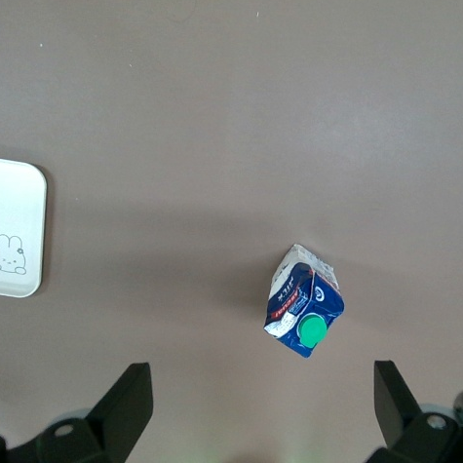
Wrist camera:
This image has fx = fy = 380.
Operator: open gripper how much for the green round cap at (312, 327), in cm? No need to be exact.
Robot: 3 cm
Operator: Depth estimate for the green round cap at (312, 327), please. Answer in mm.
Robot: 420 mm
